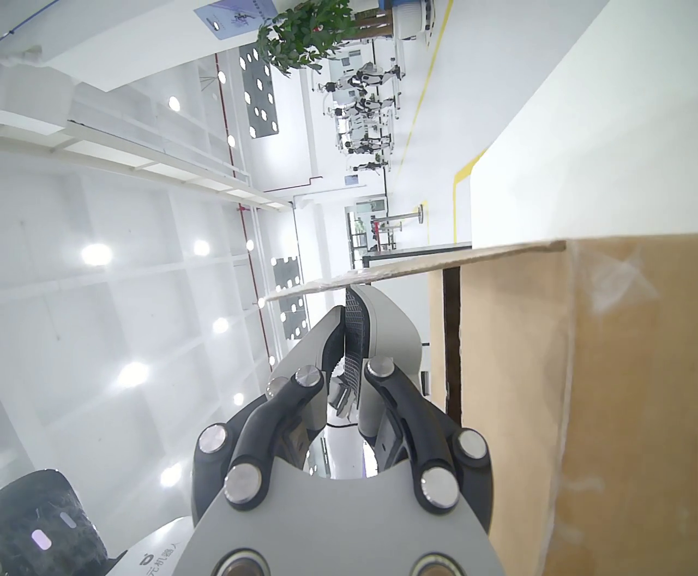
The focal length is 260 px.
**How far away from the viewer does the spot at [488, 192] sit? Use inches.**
21.3 inches

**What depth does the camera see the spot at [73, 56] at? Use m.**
2.488 metres

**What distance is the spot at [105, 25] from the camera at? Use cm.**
226.9 centimetres

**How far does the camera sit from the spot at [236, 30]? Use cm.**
268.1 centimetres

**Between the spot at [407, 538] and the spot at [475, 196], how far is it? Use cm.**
68.1 centimetres

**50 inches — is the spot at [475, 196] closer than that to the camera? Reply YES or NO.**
YES

